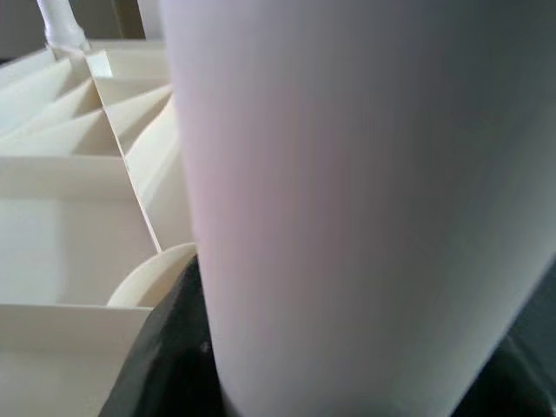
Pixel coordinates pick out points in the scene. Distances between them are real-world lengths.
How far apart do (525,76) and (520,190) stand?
0.048 ft

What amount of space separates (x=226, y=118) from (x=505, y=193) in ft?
0.121

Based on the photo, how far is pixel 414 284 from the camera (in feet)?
0.168

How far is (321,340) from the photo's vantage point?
58 mm

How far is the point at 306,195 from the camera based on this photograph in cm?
4.6

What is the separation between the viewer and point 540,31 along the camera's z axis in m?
0.035

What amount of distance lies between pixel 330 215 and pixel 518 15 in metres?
0.029

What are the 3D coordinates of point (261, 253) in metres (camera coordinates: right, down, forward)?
(-0.003, 0.007, 0.053)

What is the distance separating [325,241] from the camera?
49mm

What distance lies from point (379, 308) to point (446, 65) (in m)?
0.035

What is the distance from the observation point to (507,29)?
3.5 centimetres

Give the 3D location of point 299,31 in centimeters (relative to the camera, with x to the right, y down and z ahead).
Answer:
(0.2, -1.9, 3.8)

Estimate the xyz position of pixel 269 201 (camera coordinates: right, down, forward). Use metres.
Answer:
(-0.001, 0.000, 0.048)

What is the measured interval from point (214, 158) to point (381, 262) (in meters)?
0.028

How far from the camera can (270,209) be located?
49 millimetres

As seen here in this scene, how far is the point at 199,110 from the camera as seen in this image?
1.90 inches

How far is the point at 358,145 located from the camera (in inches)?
1.63

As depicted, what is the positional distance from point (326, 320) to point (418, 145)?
0.101 feet
